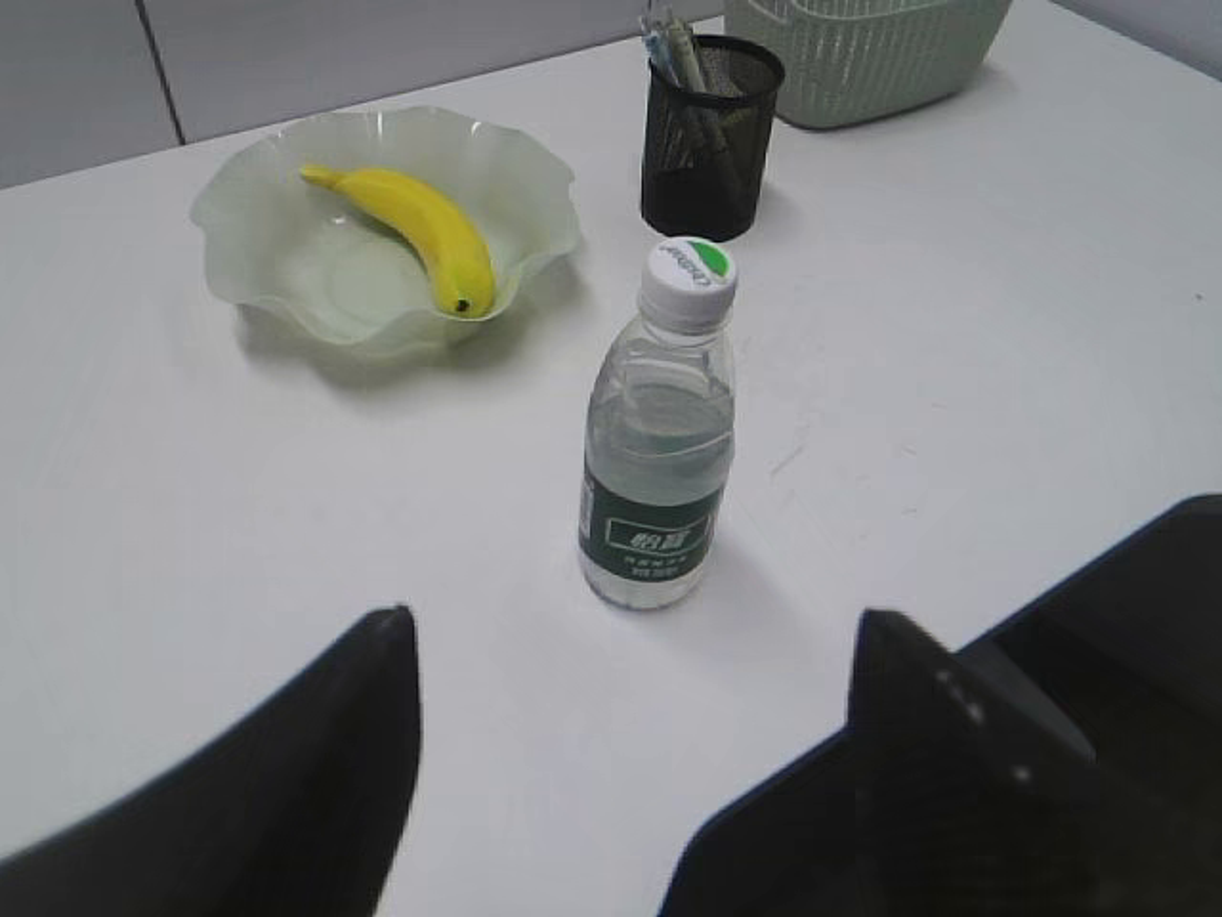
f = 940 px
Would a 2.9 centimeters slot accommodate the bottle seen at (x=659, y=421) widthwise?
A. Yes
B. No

B.

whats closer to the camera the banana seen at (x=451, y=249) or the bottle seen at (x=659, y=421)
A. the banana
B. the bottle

B.

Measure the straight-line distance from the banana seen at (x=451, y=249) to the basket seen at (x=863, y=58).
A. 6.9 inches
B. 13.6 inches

B.

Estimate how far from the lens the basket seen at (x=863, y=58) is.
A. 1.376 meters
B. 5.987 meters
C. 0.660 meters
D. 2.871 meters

C.

